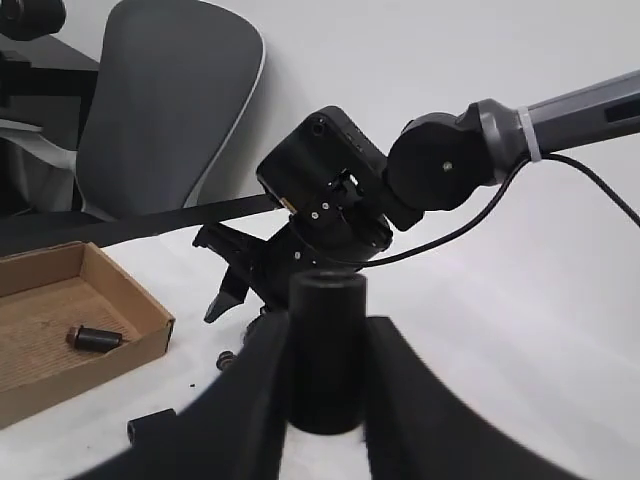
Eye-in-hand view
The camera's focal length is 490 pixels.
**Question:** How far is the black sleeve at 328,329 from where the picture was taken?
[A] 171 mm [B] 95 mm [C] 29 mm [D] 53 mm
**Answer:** B

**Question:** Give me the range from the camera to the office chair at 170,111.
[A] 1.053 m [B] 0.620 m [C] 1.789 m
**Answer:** A

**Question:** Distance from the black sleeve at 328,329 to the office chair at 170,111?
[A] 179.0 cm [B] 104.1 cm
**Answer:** B

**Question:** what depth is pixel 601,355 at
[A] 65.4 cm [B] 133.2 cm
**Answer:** A

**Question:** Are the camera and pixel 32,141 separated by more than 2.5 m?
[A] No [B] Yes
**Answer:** A

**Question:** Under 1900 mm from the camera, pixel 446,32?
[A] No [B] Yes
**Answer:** B

